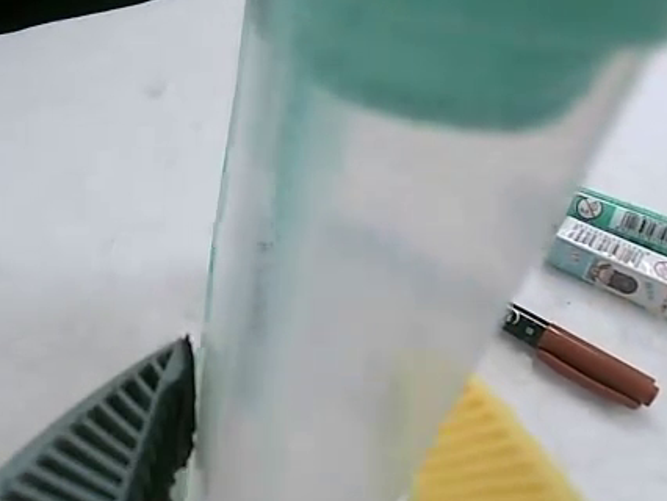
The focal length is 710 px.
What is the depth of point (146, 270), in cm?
30.5
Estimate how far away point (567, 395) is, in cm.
25.0
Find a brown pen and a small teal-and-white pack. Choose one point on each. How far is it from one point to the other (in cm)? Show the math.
Brown pen: pixel (584, 359), depth ≈ 25.1 cm
Small teal-and-white pack: pixel (628, 259), depth ≈ 27.8 cm
Offset across the image ≈ 4.6 cm
Depth offset = 27.8 - 25.1 = 2.7 cm
Distance = sqrt(offset across the image^2 + depth offset^2) = sqrt(4.6^2 + 2.7^2) = 5.3 cm
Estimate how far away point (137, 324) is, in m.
0.284
